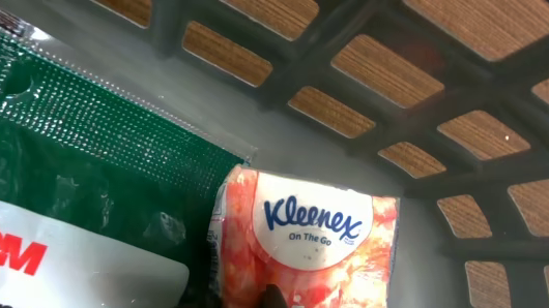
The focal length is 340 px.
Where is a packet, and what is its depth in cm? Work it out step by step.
Location: (301, 233)
Opposite edges: (220, 268), (387, 283)
Span in the image = sqrt((387 - 220)**2 + (283 - 268)**2) = 168 px
Actual span ~ 4.5 cm
Distance from the camera = focal length * actual span / span in the image = 340 * 4.5 / 168 = 9.1 cm
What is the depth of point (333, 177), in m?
0.120
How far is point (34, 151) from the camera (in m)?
0.086
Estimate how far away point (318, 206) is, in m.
0.087
